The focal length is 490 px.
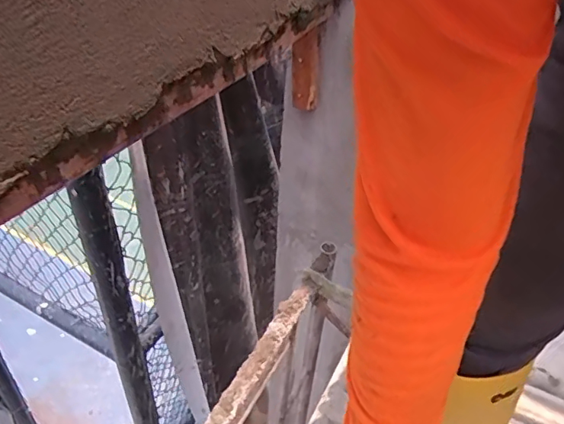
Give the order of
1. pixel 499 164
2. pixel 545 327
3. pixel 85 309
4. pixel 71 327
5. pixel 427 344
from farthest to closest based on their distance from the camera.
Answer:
pixel 71 327 > pixel 85 309 > pixel 545 327 > pixel 427 344 > pixel 499 164

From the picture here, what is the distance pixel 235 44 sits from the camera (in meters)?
0.70

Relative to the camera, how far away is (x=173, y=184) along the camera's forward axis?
1340mm

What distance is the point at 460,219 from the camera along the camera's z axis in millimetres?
301

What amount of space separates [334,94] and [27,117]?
2.646 ft

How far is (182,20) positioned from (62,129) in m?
0.20

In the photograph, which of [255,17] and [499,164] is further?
[255,17]

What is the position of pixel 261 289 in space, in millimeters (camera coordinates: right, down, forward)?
(-85, 315, 2003)

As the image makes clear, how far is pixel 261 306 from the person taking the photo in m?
2.06

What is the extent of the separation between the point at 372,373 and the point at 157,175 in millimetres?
1030

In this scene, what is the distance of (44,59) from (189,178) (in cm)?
90.5

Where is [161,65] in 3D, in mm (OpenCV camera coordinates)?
(-142, -173, 582)

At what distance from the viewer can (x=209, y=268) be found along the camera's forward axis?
1.64m

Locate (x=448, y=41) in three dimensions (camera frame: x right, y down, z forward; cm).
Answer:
(7.7, -7.9, 22.8)

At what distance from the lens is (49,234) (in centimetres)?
141.7

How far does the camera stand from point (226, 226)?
5.104ft

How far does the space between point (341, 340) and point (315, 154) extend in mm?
754

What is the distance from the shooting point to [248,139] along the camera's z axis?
1572 mm

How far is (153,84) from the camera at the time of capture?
581 mm

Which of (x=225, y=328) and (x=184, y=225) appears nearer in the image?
(x=184, y=225)

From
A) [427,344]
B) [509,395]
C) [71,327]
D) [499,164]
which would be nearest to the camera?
[499,164]

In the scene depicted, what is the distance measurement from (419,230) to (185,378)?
1.78 m

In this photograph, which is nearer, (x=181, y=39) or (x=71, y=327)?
(x=181, y=39)
